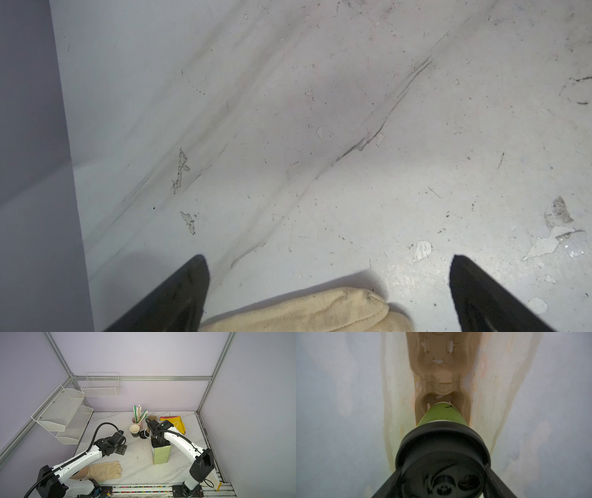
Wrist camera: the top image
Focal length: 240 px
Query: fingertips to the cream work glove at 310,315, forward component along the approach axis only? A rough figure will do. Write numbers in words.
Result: Seven centimetres.
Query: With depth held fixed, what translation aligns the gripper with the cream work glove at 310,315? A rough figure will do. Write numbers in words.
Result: Left two centimetres and down fifteen centimetres.
